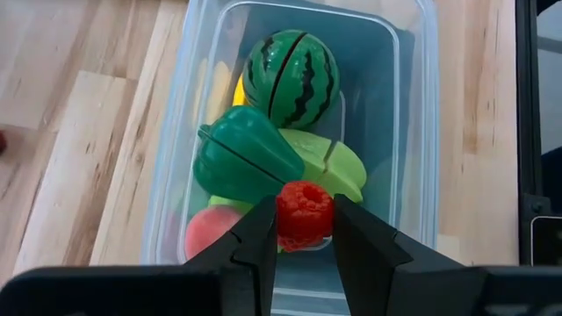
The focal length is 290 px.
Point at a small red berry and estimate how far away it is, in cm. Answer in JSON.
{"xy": [305, 213], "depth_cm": 9.8}
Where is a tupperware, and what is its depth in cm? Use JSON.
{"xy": [413, 105], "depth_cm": 14.5}
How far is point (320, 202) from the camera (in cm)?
10.1
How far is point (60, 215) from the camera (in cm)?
19.3
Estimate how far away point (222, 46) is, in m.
0.166
